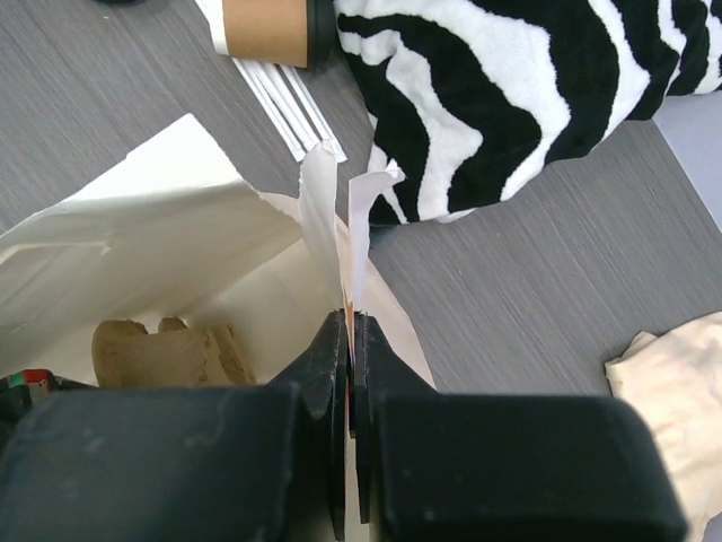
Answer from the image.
Input: For this image, determine the depth of pixel x=538, y=297.
Output: 512 mm
Input: Range to pixel x=36, y=204?
Output: 408 mm
Input: So how far away from us is pixel x=220, y=131 in this picture?
Output: 444 mm
Input: Which is at less depth: pixel x=169, y=40 or pixel x=425, y=44?
Output: Pixel x=425, y=44
Input: Say the depth of pixel x=240, y=72.
Output: 449 mm
Input: Where along the depth axis is pixel x=291, y=37, counting from the camera?
Output: 394 mm
Input: Estimate the real-world distance between pixel x=425, y=44 and pixel x=36, y=204.
Output: 382 mm
